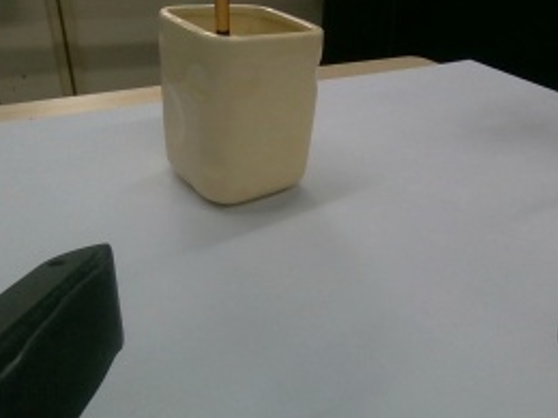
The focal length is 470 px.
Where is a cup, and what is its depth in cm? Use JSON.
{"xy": [239, 78], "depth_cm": 25.6}
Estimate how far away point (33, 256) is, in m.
0.256
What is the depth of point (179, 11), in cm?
29.3
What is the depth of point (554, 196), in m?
0.372
